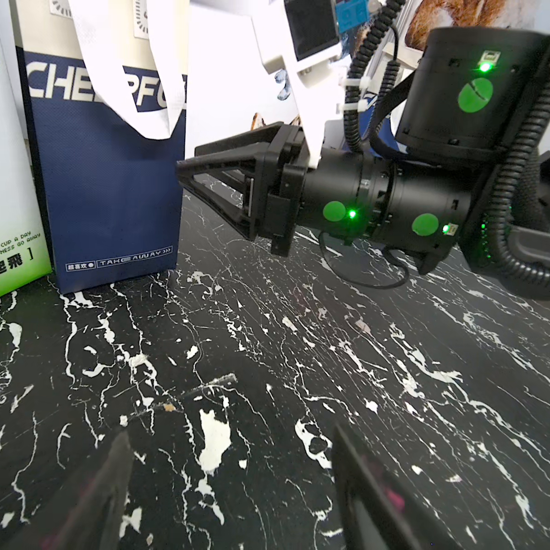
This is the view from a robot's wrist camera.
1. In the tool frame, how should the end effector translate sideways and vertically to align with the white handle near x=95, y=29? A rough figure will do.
Move the gripper 4 inches left and 5 inches up.
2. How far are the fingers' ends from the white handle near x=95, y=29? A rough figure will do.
About 10 inches from the white handle near x=95, y=29.
